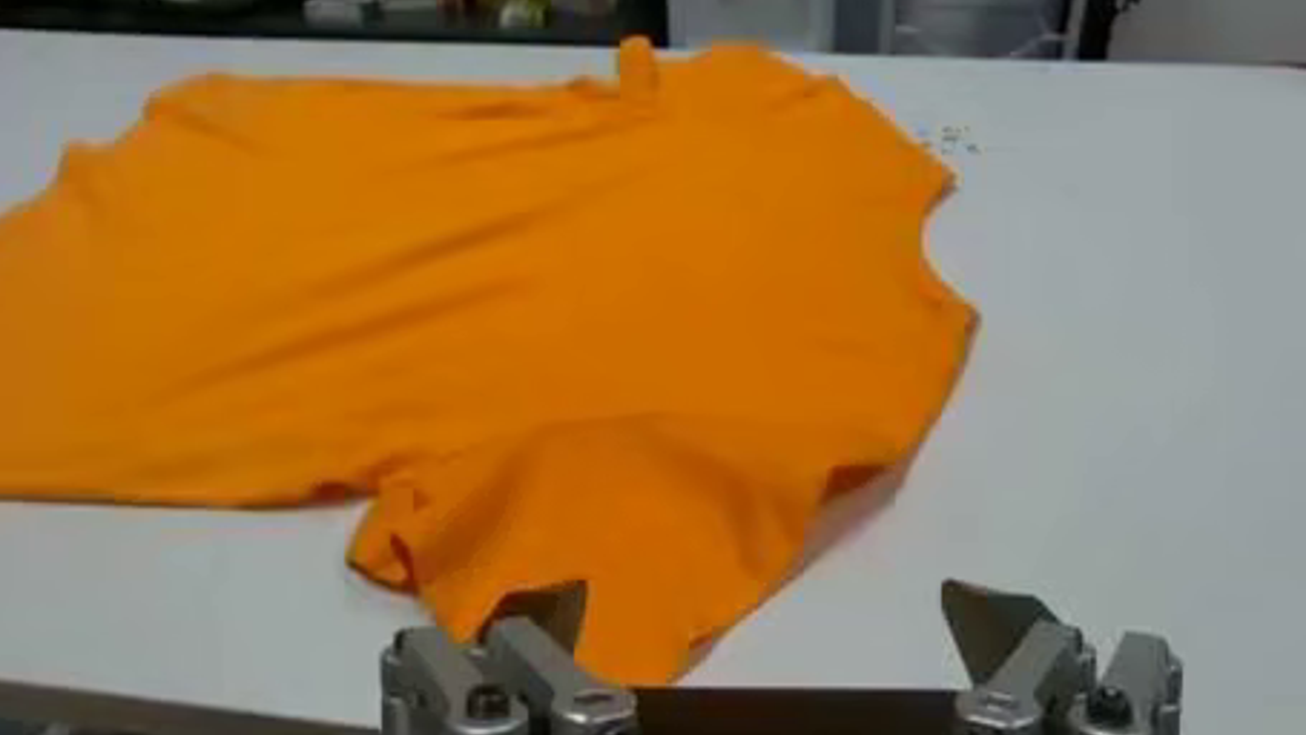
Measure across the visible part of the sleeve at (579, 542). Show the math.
True size ≈ 15.3 cm
Edges: (365, 521), (794, 563)
Size in pixels = √((794 − 365)² + (563 − 521)²) = 431 px
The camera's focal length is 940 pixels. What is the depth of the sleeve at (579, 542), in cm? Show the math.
Depth = focal length × true size ÷ size in pixels = 940 × 15.3 ÷ 431 = 33.4 cm
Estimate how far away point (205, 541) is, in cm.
34.1
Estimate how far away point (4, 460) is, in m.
0.373
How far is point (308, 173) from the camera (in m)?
0.581
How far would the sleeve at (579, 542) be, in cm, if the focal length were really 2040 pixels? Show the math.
Depth = focal length × true size ÷ size in pixels = 2040 × 15.3 ÷ 431 = 72.4 cm
